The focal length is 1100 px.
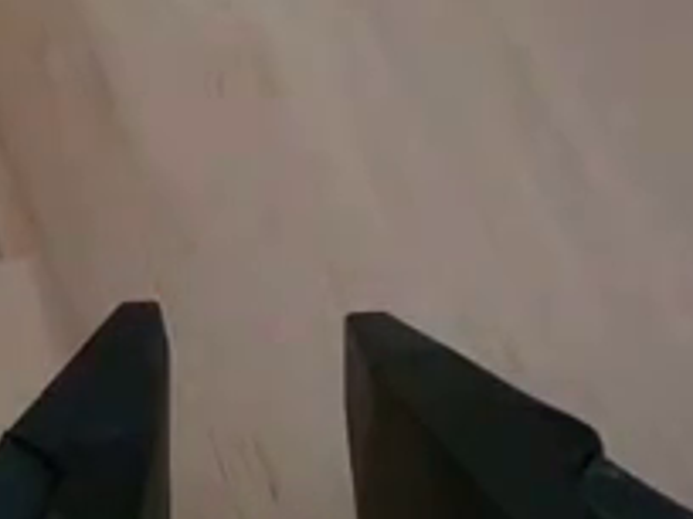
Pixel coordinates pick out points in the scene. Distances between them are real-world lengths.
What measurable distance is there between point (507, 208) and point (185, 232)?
47 mm

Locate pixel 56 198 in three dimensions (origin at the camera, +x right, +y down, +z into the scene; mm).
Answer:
(-44, -9, 162)

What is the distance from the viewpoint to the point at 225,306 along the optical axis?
15.6cm

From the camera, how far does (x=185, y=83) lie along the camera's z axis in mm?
171

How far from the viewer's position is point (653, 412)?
0.153m

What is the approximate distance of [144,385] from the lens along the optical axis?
0.087 metres

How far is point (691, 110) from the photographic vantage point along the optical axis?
17.2 cm

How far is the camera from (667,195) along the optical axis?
166mm

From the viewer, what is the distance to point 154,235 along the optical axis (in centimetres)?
16.0

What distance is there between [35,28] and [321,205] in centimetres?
5.7

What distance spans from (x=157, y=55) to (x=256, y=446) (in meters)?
0.065

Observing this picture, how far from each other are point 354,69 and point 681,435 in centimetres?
7.1

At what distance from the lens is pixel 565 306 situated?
158 mm

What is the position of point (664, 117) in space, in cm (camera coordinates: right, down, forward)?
(4.7, -2.2, 17.1)

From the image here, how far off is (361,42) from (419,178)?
1.01 inches

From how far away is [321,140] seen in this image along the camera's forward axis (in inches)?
6.59

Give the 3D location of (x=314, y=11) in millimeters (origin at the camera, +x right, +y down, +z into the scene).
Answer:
(-6, -40, 177)
